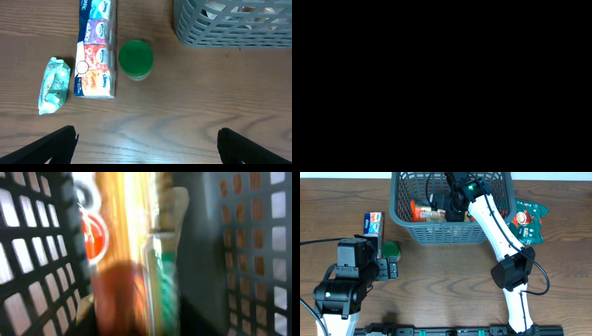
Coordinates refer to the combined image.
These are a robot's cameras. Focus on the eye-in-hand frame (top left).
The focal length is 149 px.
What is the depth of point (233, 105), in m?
0.352
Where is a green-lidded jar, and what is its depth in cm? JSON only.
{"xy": [136, 58], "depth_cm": 27.6}
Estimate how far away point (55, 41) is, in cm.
36.2
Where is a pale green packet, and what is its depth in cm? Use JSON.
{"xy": [54, 85], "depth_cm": 30.8}
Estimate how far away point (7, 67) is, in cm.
34.9
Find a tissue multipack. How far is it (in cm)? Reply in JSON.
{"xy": [96, 50], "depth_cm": 30.1}
